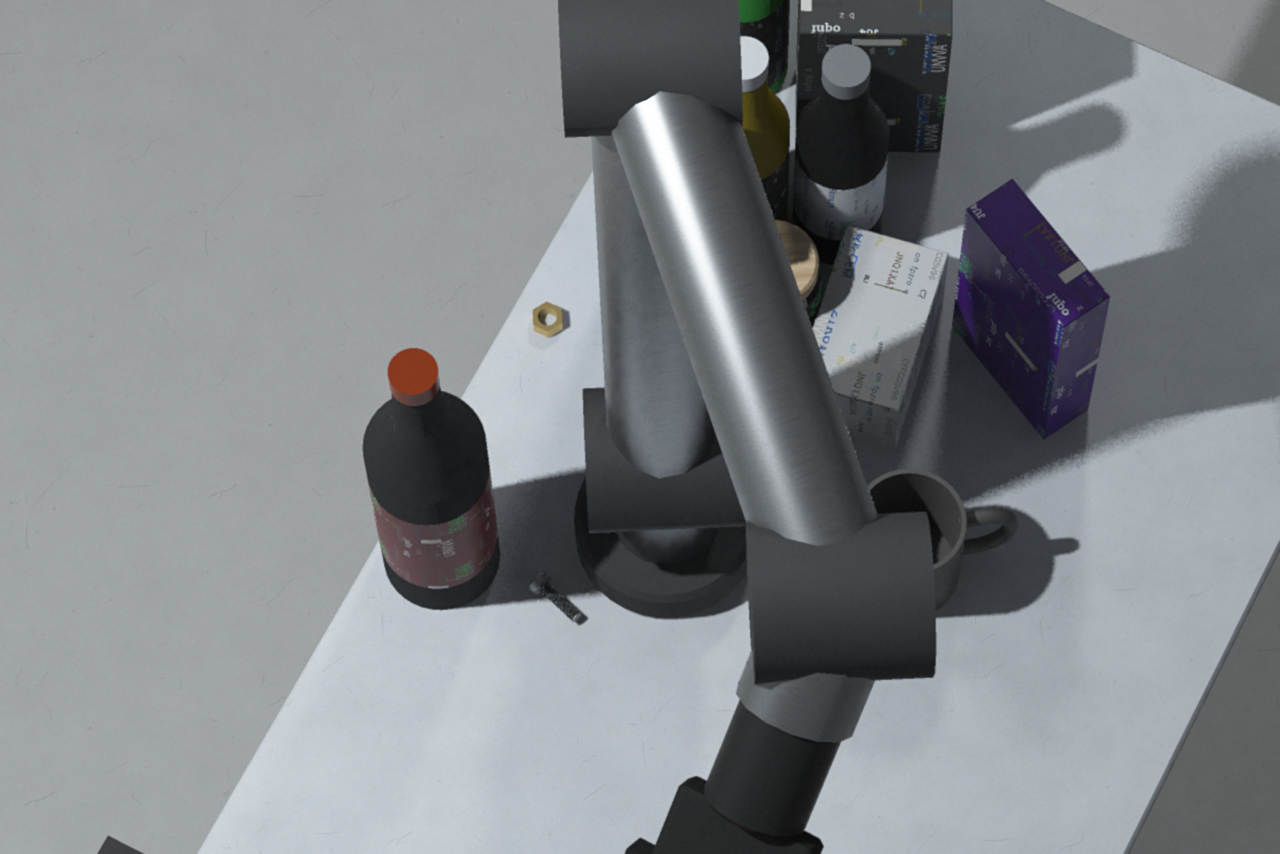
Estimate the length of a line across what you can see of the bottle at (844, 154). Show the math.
True size ≈ 5.9 cm
Edges: (795, 152), (887, 156)
Size in pixels = sqrt((887 - 795)^2 + (156 - 152)^2) = 92 px
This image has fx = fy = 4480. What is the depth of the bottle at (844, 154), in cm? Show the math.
Depth = focal length * true size / size in pixels = 4480 * 5.9 / 92 = 287.3 cm
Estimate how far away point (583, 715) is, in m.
2.86
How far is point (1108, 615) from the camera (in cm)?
288.1
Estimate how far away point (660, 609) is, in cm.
286.8
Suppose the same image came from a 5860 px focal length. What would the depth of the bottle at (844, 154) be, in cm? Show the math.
Depth = focal length * true size / size in pixels = 5860 * 5.9 / 92 = 375.8 cm
